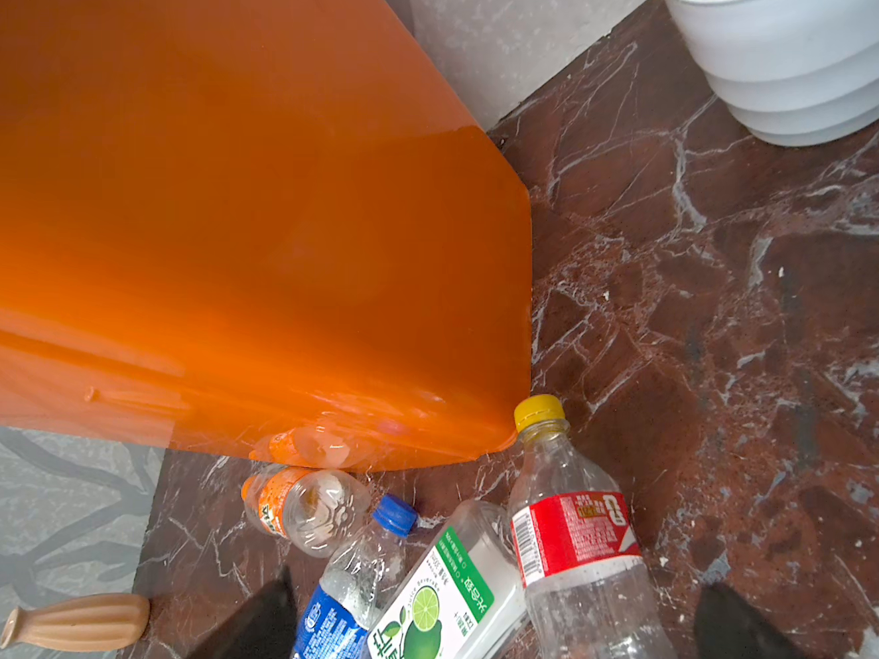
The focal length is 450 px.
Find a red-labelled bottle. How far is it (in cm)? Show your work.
Pixel: (579, 551)
Opposite edges: (525, 594), (641, 558)
Size in the image = sqrt((641 - 525)^2 + (594 - 558)^2) = 121 px
Real size ≈ 5.7 cm
Depth = focal length * real size / size in the image = 450 * 5.7 / 121 = 21.2 cm
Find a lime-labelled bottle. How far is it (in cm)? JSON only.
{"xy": [433, 627], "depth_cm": 26.2}
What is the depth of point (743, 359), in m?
0.244
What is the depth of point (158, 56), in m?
0.150
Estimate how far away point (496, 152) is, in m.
0.354
